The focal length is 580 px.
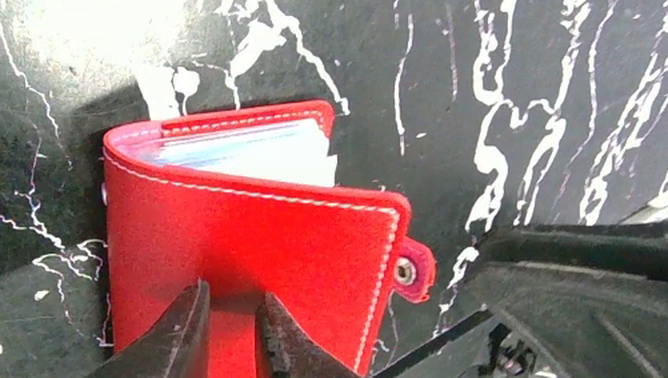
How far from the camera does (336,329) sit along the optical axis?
155 mm

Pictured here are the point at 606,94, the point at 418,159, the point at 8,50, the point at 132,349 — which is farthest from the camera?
the point at 606,94

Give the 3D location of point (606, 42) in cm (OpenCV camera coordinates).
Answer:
(12.3, -6.7, 29.3)

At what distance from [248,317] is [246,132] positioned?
0.054 m

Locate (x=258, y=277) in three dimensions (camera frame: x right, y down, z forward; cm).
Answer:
(-2.0, 2.2, 14.5)

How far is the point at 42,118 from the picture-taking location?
0.133 meters

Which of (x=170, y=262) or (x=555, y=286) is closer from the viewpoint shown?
(x=170, y=262)

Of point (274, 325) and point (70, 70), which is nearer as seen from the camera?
point (274, 325)

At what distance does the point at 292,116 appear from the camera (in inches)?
7.10

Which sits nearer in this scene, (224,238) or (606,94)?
(224,238)

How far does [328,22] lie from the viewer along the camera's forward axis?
0.589 feet

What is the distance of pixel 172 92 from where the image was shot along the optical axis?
0.155 meters

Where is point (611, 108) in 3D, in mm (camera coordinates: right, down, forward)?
(141, -41, 328)

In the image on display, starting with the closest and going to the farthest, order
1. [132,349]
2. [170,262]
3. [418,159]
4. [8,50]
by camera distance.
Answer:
[132,349] < [8,50] < [170,262] < [418,159]

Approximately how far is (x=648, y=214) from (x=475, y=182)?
227 millimetres

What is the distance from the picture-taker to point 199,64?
0.156 meters

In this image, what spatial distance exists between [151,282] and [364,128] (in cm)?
9.8

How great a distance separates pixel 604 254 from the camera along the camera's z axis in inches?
7.51

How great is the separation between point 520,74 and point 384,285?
0.477 feet

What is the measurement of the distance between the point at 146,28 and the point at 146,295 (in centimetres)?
7.0

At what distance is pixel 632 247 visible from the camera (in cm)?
18.7

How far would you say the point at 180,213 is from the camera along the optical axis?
135 mm

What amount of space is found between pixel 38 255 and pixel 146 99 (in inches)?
2.07
